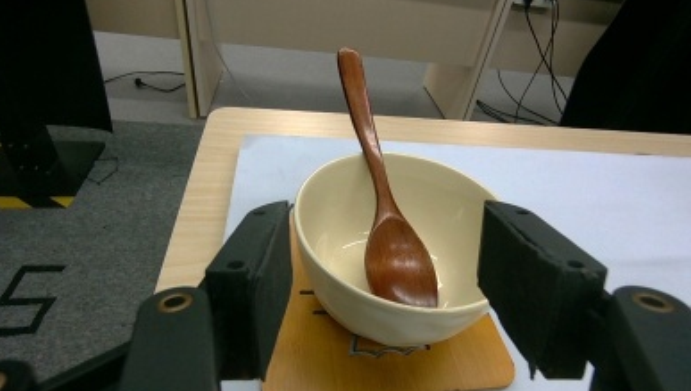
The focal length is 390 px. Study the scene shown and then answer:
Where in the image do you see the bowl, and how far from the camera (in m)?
(333, 250), 0.242 m

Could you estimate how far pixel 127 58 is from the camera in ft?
6.739

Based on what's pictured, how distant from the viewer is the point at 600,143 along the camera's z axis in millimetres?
507

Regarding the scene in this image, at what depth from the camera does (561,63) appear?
1.690 metres

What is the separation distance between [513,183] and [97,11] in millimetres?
1598

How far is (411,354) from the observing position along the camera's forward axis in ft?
0.696

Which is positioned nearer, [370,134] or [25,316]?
[370,134]

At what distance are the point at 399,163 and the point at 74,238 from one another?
1.153 metres

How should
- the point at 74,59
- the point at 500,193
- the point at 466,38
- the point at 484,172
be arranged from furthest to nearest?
the point at 466,38 > the point at 74,59 > the point at 484,172 > the point at 500,193

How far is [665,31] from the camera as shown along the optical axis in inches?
49.14

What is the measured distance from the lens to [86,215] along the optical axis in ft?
3.788

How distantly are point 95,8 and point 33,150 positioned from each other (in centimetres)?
56.7

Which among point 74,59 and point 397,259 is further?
point 74,59

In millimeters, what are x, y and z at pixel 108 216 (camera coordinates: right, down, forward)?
(-706, 64, 1161)

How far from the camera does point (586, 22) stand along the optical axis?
5.174ft

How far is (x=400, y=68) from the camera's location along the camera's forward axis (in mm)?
2489

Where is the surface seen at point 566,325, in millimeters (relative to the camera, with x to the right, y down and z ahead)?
(41, 24, 69)

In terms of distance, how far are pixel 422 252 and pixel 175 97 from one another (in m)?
1.851
